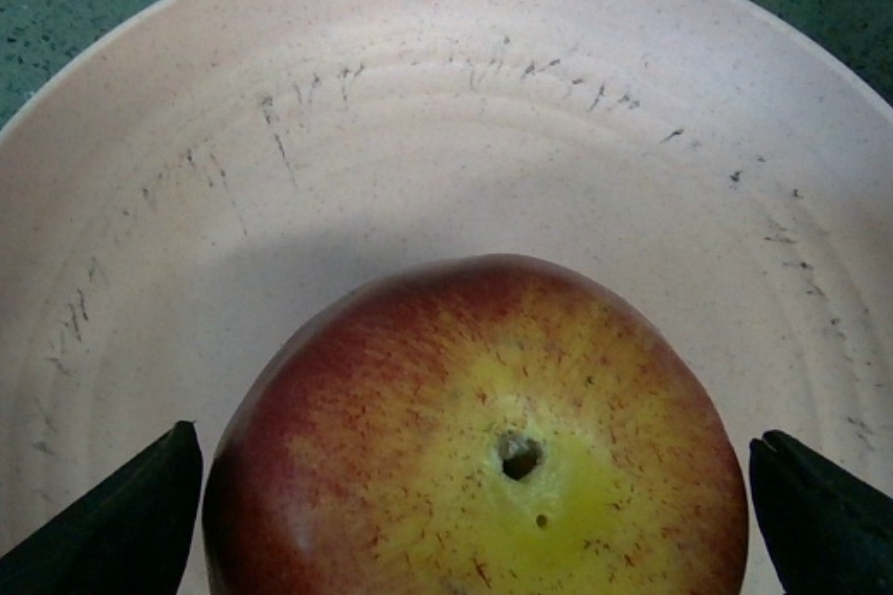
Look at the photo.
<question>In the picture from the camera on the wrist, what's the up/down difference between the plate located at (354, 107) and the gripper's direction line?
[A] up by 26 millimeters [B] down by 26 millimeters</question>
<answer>A</answer>
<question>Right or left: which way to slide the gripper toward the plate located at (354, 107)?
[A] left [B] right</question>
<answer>A</answer>
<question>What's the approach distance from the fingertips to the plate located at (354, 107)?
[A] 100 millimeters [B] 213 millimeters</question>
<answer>A</answer>
